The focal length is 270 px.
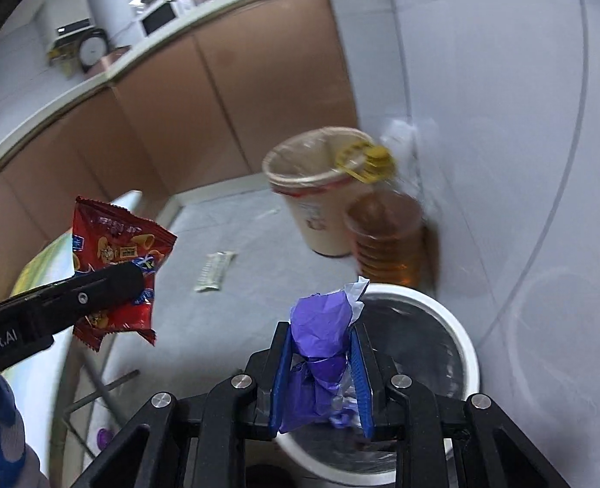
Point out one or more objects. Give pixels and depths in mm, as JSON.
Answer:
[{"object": "red bag", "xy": [112, 253], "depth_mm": 119}, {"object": "crumpled purple wrapper", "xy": [319, 340], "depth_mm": 102}]

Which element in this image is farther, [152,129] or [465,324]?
[152,129]

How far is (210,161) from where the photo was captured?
1026mm

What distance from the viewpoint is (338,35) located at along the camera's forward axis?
24.32 inches

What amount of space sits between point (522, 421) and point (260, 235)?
85.5cm

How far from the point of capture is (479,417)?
0.05m

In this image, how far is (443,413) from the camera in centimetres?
5.7

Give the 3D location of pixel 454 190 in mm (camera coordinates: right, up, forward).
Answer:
(232, 86, 351)

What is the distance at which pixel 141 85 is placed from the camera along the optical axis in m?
0.77

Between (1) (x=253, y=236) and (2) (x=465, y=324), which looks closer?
(2) (x=465, y=324)

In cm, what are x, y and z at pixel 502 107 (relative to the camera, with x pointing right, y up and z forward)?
(16.9, 12.2, 15.7)

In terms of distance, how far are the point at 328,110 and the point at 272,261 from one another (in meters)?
0.53

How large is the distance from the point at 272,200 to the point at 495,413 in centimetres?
102.0

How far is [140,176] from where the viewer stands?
985 millimetres

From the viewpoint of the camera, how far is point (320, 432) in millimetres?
282

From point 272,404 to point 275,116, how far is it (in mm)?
936

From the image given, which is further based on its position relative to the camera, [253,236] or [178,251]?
[178,251]

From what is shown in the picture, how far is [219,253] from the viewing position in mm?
888
